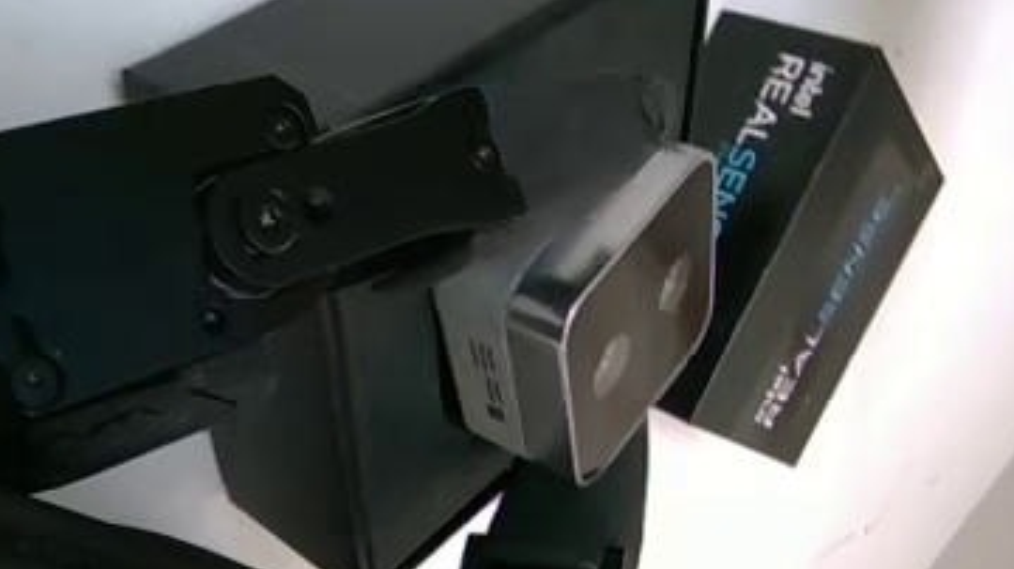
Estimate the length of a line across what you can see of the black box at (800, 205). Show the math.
Real span: about 9.8 cm
Edges: (743, 443), (841, 41)
Apparent span = sqrt((841 - 743)^2 + (443 - 41)^2) = 414 px
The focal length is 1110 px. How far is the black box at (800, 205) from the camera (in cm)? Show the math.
Distance from the camera = focal length * real span / apparent span = 1110 * 9.8 / 414 = 26.3 cm
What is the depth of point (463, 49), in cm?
14.6
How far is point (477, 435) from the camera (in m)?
0.183
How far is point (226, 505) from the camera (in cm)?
20.4
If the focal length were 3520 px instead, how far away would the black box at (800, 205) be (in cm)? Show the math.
Distance from the camera = focal length * real span / apparent span = 3520 * 9.8 / 414 = 83.3 cm
